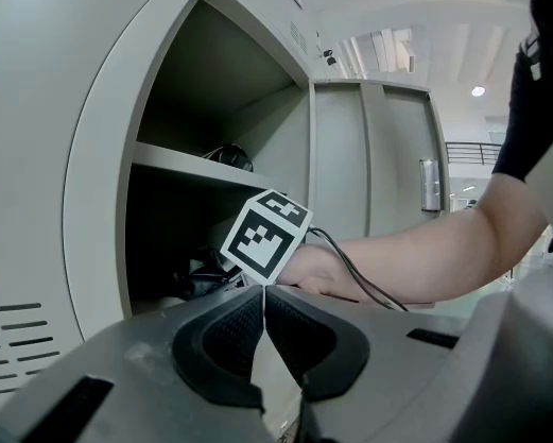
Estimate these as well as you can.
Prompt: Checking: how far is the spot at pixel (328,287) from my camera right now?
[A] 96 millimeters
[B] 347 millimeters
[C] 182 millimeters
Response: C

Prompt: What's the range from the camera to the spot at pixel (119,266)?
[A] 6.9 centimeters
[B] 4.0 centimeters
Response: A

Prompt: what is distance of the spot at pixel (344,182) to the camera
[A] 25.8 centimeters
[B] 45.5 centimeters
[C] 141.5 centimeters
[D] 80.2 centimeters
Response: A

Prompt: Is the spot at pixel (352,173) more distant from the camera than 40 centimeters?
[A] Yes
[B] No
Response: B

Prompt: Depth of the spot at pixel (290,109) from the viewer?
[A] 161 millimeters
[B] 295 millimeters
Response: B

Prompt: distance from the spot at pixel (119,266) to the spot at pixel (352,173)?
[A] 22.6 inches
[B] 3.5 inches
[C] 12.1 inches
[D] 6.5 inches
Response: C

